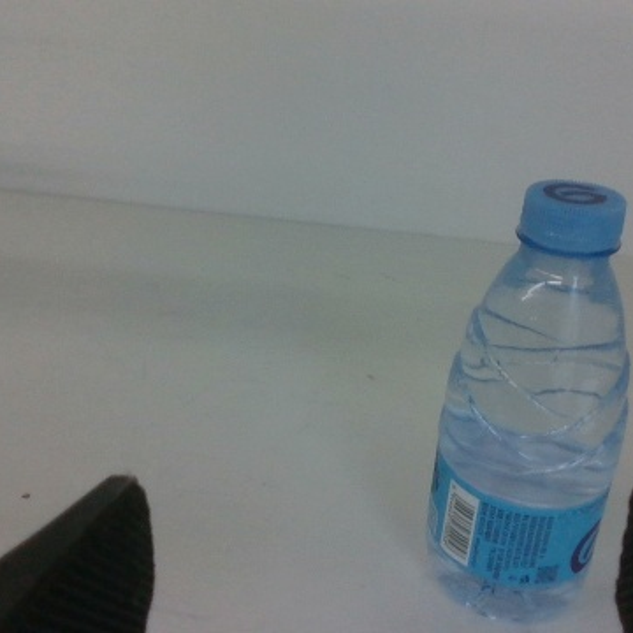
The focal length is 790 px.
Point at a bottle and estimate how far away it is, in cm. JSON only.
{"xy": [535, 403], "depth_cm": 25.7}
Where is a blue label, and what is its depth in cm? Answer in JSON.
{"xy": [519, 545], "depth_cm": 27.5}
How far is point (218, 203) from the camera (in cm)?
64.9
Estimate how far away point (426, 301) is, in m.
0.549
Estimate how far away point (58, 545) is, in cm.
9.3
